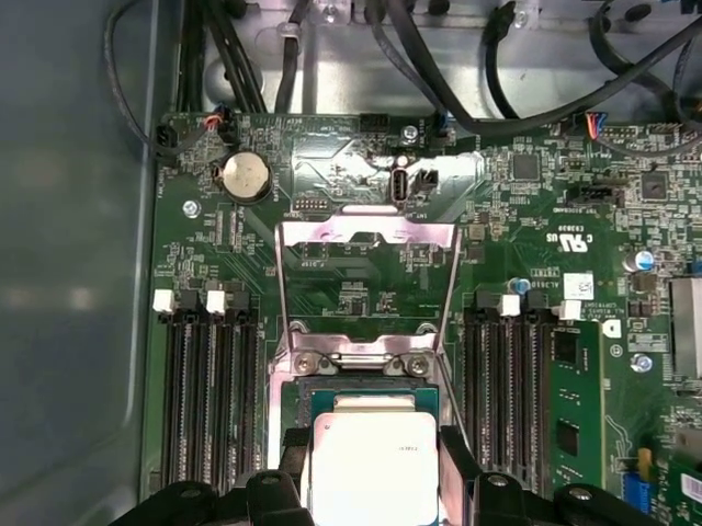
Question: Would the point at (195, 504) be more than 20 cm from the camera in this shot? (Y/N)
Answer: N

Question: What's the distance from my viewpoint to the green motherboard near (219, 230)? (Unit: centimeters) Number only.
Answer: 18.8

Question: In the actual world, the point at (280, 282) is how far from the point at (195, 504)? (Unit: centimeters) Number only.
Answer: 9.8

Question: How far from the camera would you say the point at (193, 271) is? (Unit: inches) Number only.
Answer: 7.3

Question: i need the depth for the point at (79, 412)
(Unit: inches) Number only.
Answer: 5.6

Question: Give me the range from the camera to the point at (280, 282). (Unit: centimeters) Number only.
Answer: 18.2

